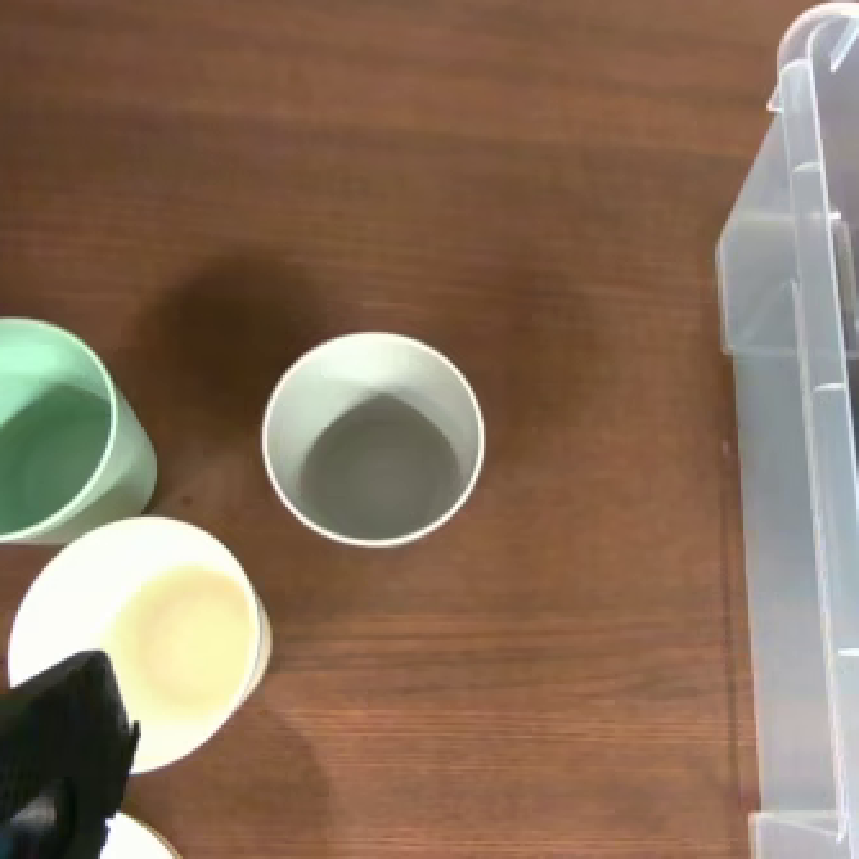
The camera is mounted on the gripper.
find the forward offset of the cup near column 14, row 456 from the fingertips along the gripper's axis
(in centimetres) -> 22.8
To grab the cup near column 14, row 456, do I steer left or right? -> left
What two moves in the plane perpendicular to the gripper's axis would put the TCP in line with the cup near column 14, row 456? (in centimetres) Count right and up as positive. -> [-21.6, -10.2]
